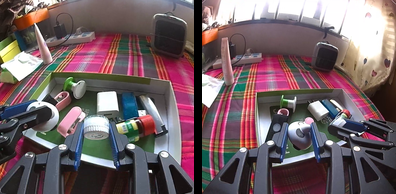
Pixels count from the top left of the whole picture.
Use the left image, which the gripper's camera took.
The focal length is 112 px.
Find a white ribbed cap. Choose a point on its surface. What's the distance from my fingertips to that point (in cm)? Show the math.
Where the fingertips would meet: pixel (96, 128), depth ≈ 12.9 cm
White ribbed cap: pixel (95, 126), depth ≈ 10.4 cm
Forward = object depth − fingertip depth = 10.4 − 12.9 = -2.5 cm
Right of the fingertips ≈ 0.0 cm
Down from the fingertips ≈ -0.8 cm
Distance = √(forward² + right² + down²) = √((-2.5)² + 0.0² + (-0.8)²) = 2.6 cm
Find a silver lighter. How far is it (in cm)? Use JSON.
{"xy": [152, 109], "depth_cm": 15.8}
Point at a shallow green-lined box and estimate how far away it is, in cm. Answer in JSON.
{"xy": [171, 91], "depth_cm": 15.1}
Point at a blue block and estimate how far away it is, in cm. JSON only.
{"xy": [129, 105], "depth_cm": 16.5}
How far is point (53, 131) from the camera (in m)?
0.169
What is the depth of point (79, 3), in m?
0.427
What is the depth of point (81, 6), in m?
0.436
